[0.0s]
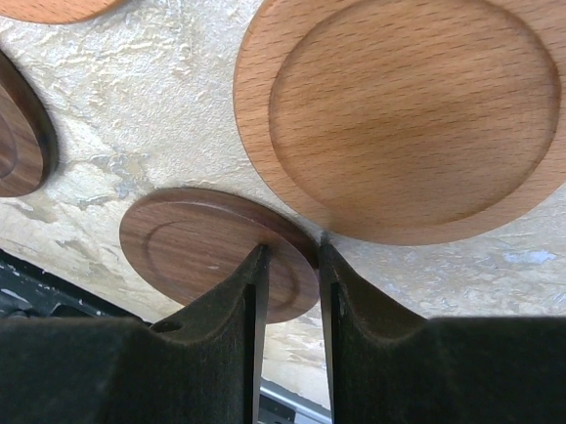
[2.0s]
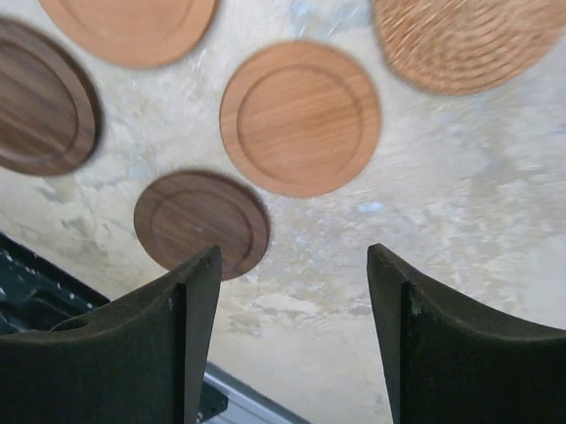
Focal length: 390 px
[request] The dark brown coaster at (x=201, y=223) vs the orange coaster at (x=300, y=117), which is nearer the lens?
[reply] orange coaster
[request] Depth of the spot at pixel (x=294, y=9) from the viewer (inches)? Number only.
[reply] 7.4
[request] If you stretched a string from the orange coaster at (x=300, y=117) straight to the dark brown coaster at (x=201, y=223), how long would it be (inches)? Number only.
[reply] 3.9
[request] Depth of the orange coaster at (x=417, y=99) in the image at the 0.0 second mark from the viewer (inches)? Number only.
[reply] 3.5
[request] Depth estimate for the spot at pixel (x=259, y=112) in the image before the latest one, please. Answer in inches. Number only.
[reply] 4.0
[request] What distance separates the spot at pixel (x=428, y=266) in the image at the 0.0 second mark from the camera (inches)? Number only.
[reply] 5.7
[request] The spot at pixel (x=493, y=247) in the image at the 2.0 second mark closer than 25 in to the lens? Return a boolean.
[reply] true
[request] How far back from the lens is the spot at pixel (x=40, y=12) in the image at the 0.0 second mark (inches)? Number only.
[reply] 3.8
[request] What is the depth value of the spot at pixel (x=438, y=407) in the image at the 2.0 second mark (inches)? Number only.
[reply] 3.0
